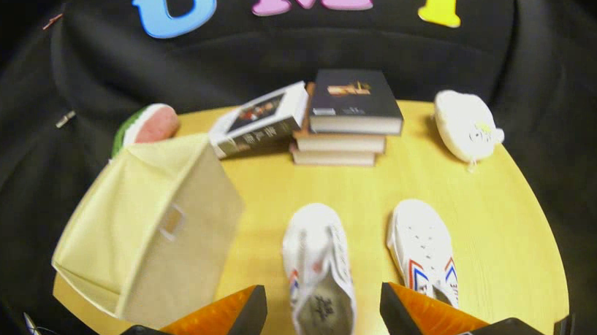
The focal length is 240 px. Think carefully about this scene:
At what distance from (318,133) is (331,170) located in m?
0.091

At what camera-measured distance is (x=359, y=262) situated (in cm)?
30.9

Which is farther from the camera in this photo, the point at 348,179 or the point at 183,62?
the point at 183,62

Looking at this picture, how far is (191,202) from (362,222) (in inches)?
10.14

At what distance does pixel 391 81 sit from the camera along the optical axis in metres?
0.730

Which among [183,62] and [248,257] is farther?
[183,62]

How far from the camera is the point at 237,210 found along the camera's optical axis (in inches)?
15.27

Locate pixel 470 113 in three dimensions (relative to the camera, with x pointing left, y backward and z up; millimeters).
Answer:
(-352, -398, 144)

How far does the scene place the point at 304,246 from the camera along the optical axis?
29.6 centimetres

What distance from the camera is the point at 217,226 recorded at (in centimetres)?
32.1

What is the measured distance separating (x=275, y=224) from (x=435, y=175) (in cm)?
31.8

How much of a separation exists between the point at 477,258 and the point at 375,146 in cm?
28.8

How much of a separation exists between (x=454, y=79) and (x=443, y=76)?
0.174 feet

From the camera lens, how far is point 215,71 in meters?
0.724

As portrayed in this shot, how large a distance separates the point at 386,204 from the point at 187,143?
332 millimetres

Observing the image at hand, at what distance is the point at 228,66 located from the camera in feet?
2.345

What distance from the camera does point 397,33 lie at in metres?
0.596

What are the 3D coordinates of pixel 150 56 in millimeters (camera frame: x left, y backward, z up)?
(534, -637, 466)

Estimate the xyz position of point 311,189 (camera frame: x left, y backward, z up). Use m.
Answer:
(-0.024, -0.435, -0.046)

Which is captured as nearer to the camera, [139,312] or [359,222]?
[139,312]

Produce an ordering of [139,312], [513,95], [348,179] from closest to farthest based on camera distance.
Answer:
[139,312], [348,179], [513,95]

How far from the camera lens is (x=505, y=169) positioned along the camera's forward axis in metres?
0.380

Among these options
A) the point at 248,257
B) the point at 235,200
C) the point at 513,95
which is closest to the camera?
the point at 248,257
